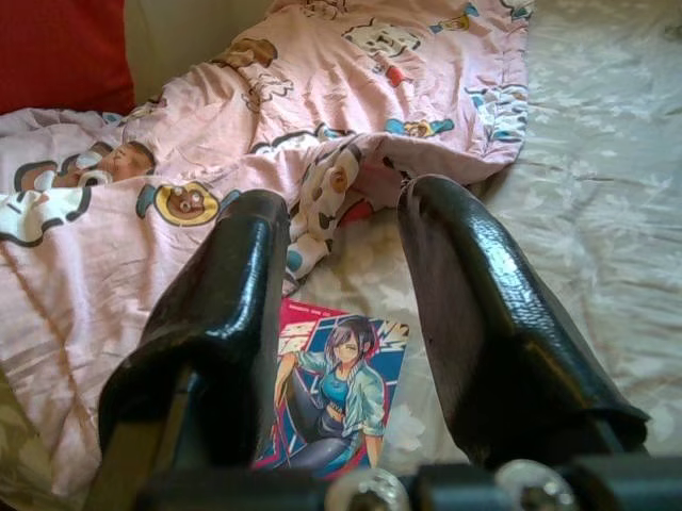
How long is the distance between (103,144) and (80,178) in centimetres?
10.3

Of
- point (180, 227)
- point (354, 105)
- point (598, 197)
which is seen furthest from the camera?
point (354, 105)

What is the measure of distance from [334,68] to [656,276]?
666 mm

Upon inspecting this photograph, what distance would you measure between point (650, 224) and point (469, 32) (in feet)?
2.127

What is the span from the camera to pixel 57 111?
73.7 centimetres

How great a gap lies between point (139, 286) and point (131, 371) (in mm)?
433

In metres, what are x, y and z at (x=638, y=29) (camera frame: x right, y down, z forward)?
(0.704, -0.525, 1.000)

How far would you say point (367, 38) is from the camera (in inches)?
38.45

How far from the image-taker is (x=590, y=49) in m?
0.945

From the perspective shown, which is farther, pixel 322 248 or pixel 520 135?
pixel 520 135

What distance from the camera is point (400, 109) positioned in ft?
2.400

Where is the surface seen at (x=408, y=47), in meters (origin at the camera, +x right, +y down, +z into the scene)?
(0.151, -0.443, 0.920)

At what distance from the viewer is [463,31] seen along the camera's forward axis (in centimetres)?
99.7

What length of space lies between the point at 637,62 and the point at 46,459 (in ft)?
3.856

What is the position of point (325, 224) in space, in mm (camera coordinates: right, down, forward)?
(-16, -34, 510)

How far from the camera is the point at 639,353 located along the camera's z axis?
0.428m

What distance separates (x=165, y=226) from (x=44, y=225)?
126 mm

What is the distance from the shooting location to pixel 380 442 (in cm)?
35.6

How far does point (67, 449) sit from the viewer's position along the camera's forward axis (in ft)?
1.205

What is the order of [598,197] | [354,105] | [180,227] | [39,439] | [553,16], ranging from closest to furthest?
[39,439], [180,227], [598,197], [354,105], [553,16]

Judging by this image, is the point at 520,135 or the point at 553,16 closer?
the point at 520,135

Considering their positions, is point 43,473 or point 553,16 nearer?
point 43,473

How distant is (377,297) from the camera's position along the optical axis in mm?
482
